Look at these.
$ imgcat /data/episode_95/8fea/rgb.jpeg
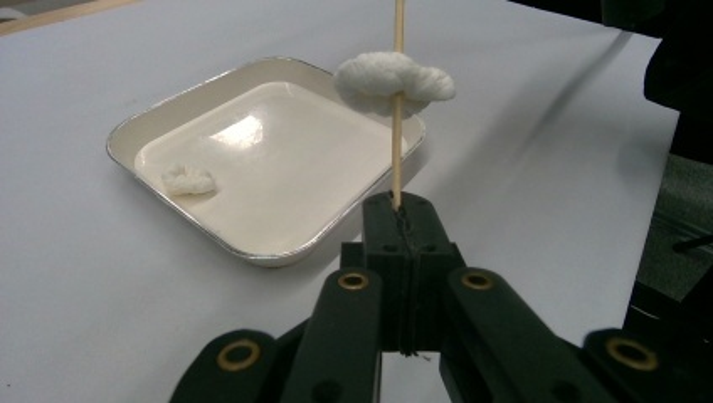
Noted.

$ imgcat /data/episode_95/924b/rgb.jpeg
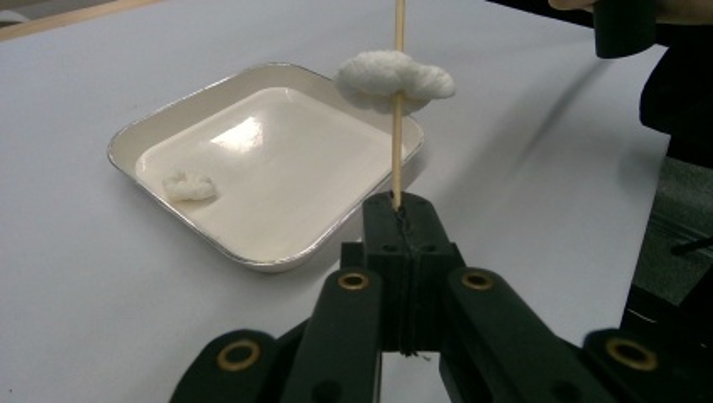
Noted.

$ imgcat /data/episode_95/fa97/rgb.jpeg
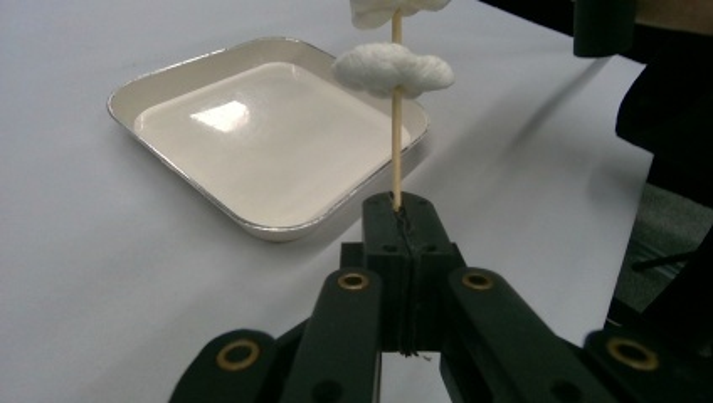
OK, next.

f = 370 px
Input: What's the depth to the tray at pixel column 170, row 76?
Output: 23.0 cm
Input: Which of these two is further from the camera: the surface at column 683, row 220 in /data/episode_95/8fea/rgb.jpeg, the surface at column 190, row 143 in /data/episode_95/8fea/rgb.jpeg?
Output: The surface at column 683, row 220 in /data/episode_95/8fea/rgb.jpeg
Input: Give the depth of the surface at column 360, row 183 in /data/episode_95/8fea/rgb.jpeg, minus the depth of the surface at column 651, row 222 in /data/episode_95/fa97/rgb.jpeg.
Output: -96.3 cm
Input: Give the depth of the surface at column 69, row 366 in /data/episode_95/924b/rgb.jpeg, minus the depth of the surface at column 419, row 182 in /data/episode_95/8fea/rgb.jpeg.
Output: -8.0 cm
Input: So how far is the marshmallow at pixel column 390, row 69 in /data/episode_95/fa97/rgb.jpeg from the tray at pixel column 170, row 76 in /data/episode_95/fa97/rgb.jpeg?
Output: 18.7 cm
